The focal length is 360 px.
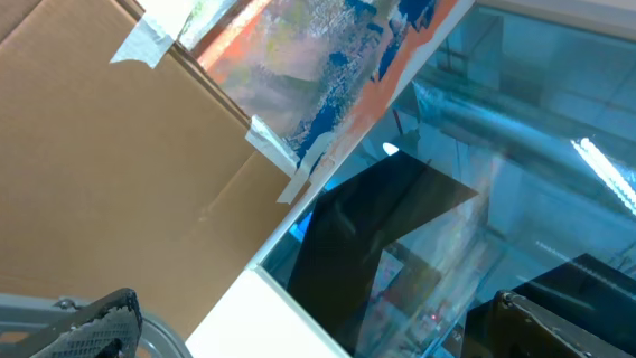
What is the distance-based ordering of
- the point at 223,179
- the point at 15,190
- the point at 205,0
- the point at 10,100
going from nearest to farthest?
the point at 10,100, the point at 15,190, the point at 205,0, the point at 223,179

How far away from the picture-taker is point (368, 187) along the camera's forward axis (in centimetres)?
82.4

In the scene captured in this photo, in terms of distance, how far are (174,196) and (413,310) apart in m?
0.480

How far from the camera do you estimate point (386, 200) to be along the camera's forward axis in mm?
797

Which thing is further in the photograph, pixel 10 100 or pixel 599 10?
pixel 599 10

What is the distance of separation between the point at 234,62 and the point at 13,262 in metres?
0.395

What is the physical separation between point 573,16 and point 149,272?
38.34 inches

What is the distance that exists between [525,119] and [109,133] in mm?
756

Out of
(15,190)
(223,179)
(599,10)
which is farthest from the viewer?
(599,10)

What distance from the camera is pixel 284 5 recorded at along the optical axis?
55.9cm

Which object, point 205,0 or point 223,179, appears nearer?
point 205,0

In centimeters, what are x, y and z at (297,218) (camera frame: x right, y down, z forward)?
(-4.8, 9.2, 84.4)

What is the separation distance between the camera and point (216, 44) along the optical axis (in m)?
0.512

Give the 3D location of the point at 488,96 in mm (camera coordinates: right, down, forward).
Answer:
(375, -181, 803)

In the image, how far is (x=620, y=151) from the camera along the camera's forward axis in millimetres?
664

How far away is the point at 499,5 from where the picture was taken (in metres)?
0.884

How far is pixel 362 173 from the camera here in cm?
84.4

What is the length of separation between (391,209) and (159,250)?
46.3 cm

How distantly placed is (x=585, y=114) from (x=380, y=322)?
569 millimetres

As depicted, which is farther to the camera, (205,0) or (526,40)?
(526,40)

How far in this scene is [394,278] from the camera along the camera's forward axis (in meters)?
0.725

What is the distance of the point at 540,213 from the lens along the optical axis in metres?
0.675

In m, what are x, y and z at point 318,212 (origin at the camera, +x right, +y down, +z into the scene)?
(0.001, 0.077, 0.845)
